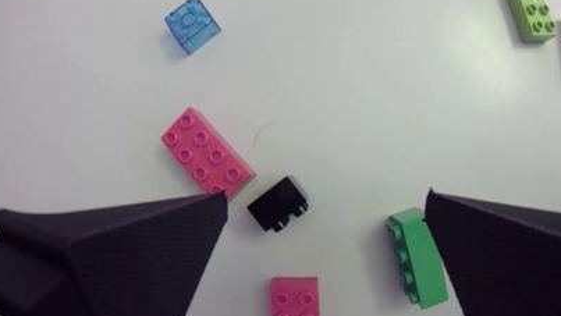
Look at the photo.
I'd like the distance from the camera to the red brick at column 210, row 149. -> The red brick at column 210, row 149 sits about 20.2cm away.
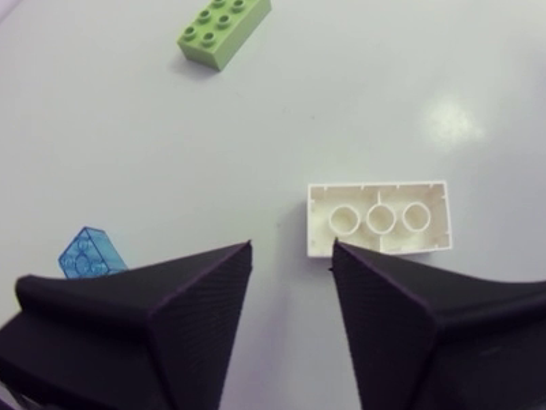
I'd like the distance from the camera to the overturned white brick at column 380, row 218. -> The overturned white brick at column 380, row 218 sits about 12.6cm away.
